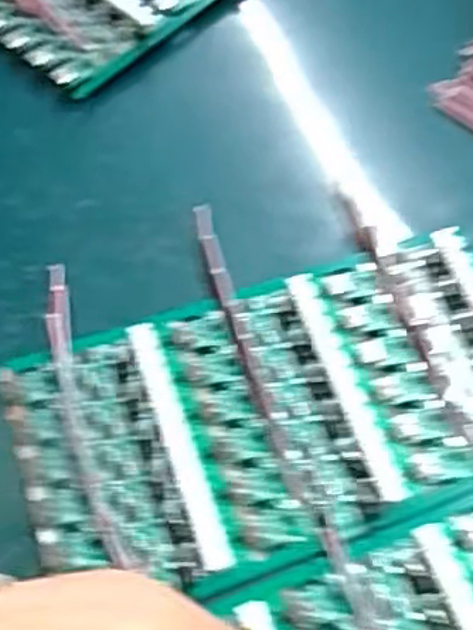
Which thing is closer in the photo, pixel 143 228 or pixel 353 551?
pixel 353 551

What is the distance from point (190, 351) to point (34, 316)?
6.2cm

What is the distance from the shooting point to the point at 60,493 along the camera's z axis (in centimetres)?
29.3

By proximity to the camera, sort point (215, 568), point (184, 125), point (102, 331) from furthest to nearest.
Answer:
point (184, 125), point (102, 331), point (215, 568)

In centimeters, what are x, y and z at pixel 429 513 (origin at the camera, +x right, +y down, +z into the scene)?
(6.6, 6.8, 28.0)

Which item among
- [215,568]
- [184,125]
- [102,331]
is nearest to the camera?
[215,568]

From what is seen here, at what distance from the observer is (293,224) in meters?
0.344

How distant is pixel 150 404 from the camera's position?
0.306 metres

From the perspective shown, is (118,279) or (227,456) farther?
(118,279)

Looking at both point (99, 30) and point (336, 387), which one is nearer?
point (336, 387)

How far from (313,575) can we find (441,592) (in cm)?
4.2

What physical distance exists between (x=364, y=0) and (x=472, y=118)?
20.8cm

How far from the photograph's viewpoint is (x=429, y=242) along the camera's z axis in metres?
0.330

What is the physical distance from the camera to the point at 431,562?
26.8 centimetres

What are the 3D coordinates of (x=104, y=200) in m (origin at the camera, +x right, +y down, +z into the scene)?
(-0.054, -0.048, 0.358)

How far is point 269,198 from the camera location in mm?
351

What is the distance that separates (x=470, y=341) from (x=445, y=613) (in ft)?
0.329

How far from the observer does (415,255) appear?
12.96 inches

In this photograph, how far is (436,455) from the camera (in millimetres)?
291

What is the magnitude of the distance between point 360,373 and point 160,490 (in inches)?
3.24

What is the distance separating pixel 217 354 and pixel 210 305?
22mm

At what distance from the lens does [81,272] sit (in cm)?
34.0

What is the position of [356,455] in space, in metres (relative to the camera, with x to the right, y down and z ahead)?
(0.042, 0.049, 0.289)
